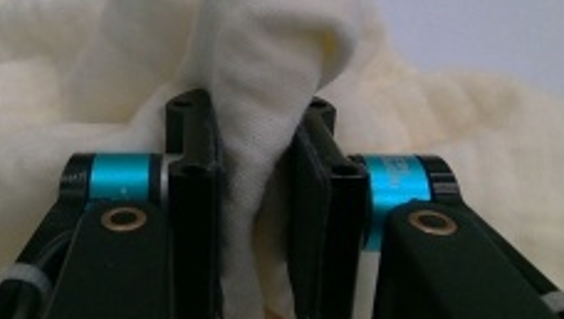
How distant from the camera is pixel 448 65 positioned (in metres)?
0.173

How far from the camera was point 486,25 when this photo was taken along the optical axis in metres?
0.184

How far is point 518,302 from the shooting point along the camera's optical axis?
2.41 inches

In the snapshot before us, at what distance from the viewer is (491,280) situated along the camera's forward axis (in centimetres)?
6.4

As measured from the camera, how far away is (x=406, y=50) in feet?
0.564

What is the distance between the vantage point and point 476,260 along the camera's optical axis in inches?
2.64

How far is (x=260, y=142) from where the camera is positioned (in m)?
0.092

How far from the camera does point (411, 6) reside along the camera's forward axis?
0.598 feet

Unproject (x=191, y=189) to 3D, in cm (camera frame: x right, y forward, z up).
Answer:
(-1.3, 7.5, -0.4)

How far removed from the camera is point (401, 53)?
0.171 m
